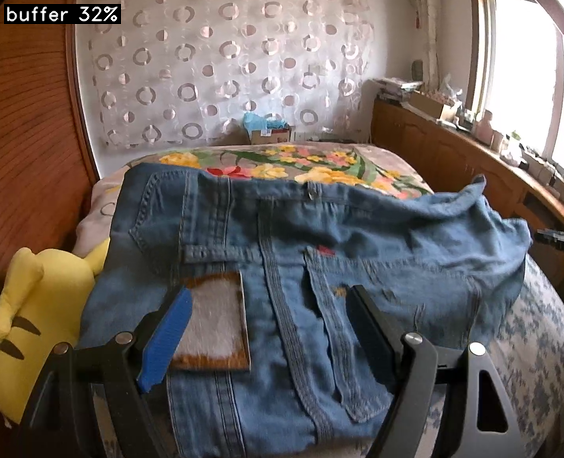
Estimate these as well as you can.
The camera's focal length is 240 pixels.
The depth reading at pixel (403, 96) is 1.5m.
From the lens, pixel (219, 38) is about 1.3m away.
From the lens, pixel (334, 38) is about 1.4m away.
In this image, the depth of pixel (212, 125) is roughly 1.7m.
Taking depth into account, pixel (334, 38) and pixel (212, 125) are 1.2m apart.
